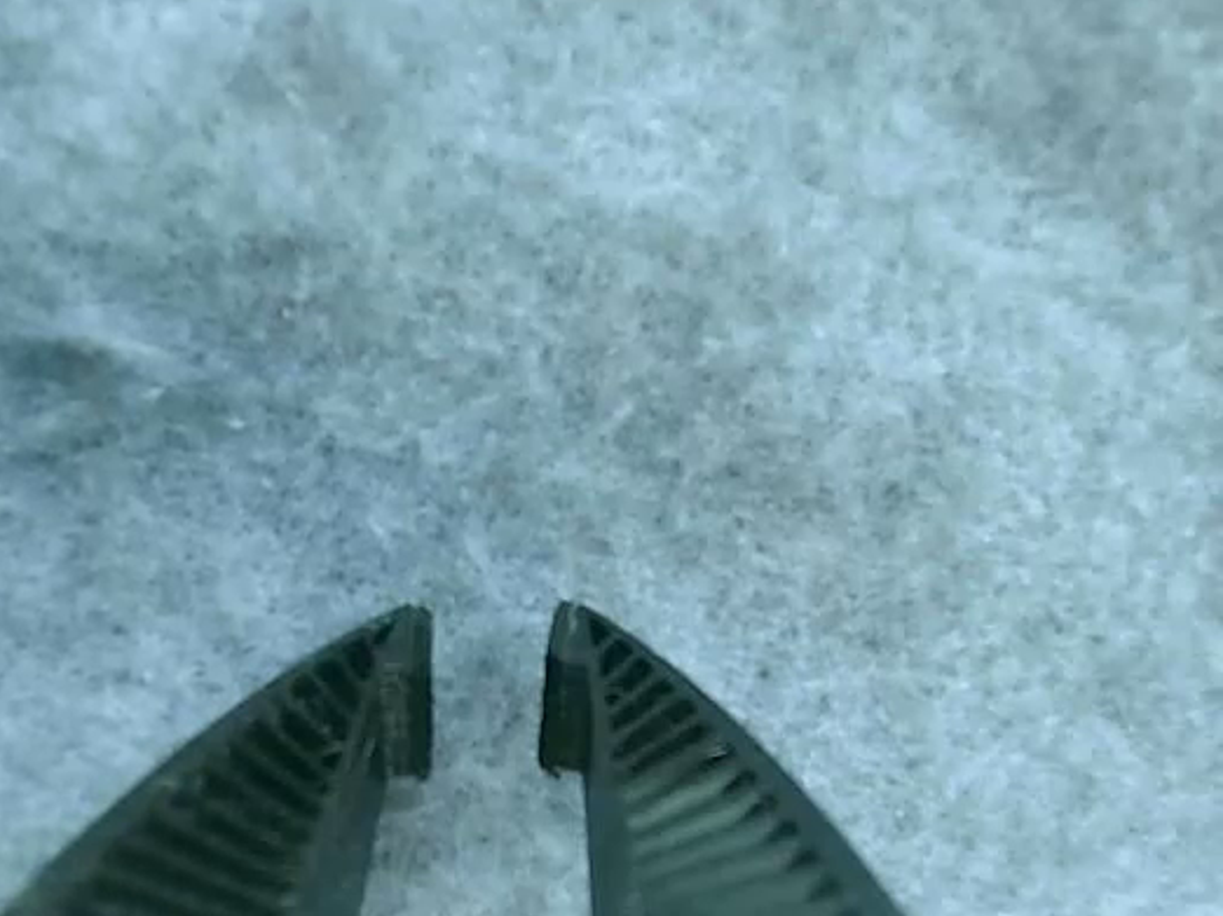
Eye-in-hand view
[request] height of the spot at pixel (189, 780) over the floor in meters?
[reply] It's 0.030 m up.
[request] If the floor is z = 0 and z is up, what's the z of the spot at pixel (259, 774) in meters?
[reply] Its height is 0.028 m.
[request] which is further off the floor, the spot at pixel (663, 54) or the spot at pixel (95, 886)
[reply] It's the spot at pixel (95, 886).
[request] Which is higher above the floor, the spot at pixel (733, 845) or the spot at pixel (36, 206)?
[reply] It's the spot at pixel (733, 845).
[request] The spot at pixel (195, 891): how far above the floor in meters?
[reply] Its height is 0.040 m.
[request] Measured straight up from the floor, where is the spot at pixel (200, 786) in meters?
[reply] Its height is 0.030 m.
